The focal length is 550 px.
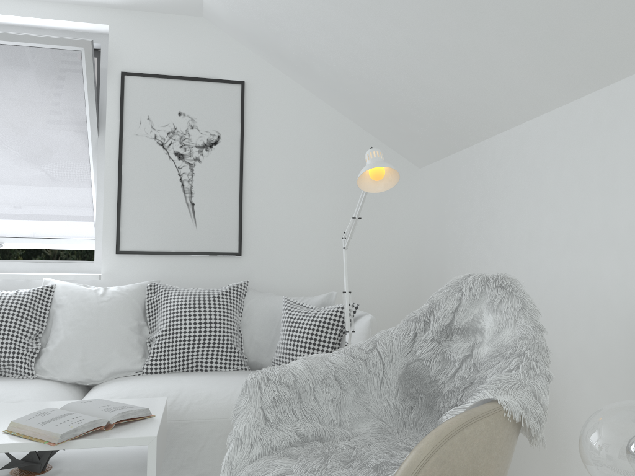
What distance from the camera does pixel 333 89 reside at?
3233 millimetres

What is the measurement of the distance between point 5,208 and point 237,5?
193 centimetres

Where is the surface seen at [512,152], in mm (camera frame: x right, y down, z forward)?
(891, -392, 2511)

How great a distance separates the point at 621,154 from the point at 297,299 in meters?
1.66

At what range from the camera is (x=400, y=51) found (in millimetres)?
2469

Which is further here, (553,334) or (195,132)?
(195,132)

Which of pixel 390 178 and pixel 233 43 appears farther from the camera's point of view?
pixel 233 43

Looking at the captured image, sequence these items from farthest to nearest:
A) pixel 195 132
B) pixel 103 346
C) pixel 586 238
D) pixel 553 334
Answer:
1. pixel 195 132
2. pixel 103 346
3. pixel 553 334
4. pixel 586 238

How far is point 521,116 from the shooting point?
239 cm

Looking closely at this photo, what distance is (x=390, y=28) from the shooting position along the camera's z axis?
92.6 inches

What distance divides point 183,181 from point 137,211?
320 mm

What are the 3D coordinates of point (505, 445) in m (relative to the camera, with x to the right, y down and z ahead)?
(0.44, 0.48, 1.28)

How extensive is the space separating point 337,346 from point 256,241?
1073mm

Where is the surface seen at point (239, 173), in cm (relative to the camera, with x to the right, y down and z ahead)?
(-48, -39, 334)

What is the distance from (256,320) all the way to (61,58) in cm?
186

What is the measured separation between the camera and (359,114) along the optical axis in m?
3.34

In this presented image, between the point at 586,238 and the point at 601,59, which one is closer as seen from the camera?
the point at 601,59

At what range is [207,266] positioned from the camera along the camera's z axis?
3286 mm

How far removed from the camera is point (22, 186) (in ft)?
11.2

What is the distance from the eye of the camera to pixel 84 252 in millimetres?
7257

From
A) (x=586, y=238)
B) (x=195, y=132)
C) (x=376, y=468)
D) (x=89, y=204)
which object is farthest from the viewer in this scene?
(x=89, y=204)

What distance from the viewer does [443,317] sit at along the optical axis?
1741mm

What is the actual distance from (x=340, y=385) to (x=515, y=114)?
1454 millimetres
